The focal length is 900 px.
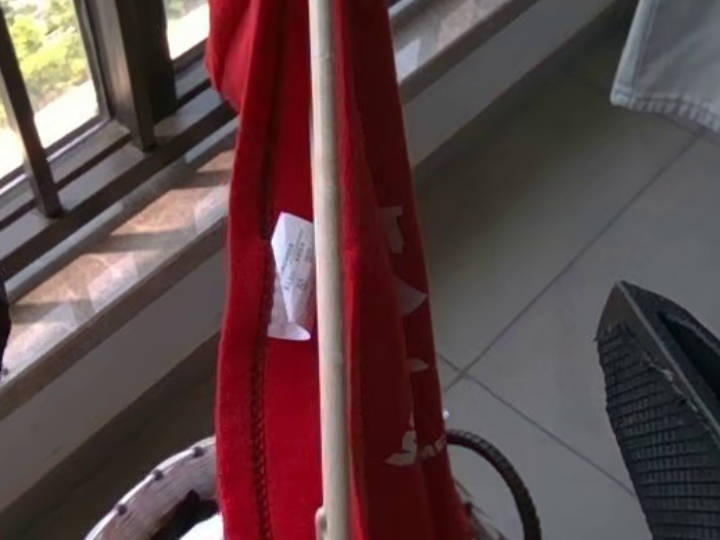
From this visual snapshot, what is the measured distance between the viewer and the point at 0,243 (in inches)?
28.11

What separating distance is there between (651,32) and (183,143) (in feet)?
1.270

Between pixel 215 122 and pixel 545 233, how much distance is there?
44.3 cm

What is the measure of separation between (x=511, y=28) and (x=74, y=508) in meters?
0.702

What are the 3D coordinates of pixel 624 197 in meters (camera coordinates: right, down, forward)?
(0.310, -0.082, 1.147)

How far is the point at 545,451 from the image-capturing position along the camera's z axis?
0.934 metres

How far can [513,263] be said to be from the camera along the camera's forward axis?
1073 millimetres

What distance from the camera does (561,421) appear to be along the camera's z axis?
0.956m

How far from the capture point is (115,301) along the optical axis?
0.747 m

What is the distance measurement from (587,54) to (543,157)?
7.57 inches

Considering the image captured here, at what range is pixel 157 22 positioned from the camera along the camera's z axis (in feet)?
2.375

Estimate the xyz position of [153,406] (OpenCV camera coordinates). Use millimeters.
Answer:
(-203, 135, 886)

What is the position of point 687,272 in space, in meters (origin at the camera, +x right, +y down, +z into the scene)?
(0.363, 0.006, 1.086)

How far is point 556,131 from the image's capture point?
120.3 cm

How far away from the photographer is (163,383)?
2.877ft

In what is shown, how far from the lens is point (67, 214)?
73.8 cm
